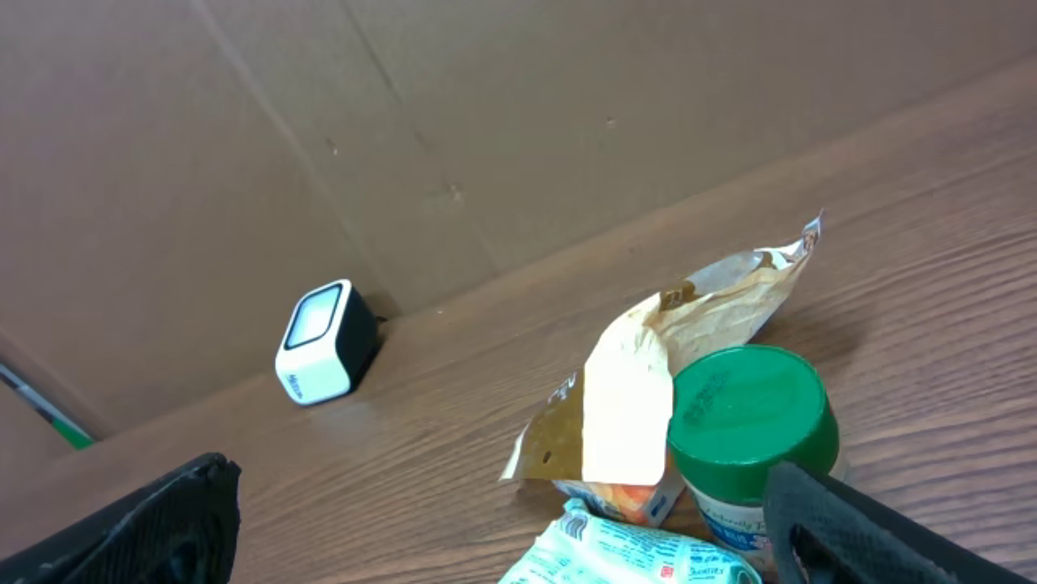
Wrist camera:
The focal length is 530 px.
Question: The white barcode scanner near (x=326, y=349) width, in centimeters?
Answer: 10.2cm

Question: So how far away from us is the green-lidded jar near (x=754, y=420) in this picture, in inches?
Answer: 7.9in

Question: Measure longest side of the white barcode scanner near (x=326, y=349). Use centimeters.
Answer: 14.5cm

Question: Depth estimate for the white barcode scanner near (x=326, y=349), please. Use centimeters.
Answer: 56.4cm

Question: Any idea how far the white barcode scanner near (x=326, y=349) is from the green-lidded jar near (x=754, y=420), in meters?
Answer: 0.468m

